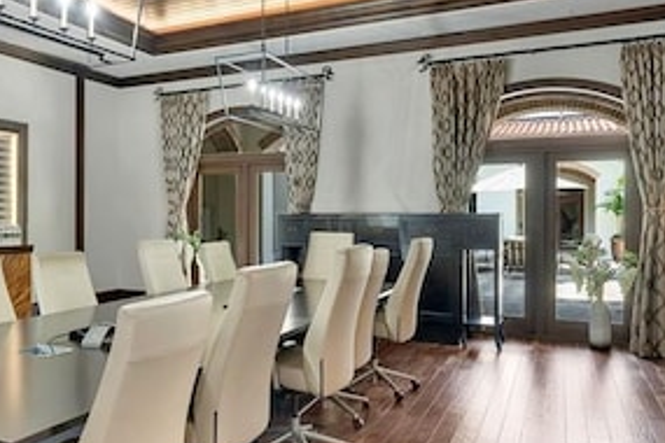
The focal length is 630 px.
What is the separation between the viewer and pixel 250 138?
7809mm

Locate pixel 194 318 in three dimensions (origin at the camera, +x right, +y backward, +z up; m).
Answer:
(-0.41, -1.77, -0.28)

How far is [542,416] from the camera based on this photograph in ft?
13.6

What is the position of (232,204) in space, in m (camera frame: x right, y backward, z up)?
(-1.32, -7.86, 0.22)

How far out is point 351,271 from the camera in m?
3.27

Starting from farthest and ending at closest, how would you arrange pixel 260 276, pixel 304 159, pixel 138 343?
pixel 304 159, pixel 260 276, pixel 138 343

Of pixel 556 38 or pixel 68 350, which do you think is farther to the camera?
pixel 556 38

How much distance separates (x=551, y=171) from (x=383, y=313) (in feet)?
9.53

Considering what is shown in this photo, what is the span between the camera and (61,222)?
23.2 ft

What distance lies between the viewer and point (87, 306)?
3843 millimetres

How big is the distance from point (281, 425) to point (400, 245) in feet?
9.84

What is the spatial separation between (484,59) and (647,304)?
2.68 meters

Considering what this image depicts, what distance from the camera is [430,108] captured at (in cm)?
666

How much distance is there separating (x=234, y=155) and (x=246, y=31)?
6.01 feet

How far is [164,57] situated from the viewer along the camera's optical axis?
271 inches

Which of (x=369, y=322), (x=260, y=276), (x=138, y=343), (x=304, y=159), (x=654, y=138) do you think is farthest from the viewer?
(x=304, y=159)

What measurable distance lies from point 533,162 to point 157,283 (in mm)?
4007

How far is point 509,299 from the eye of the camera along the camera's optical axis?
6816mm

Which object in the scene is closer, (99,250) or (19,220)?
(19,220)

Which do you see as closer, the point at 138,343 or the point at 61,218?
the point at 138,343

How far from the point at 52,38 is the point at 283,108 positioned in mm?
2654

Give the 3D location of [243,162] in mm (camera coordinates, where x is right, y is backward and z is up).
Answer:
(-1149, -7744, 736)

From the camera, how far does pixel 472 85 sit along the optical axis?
6.45m
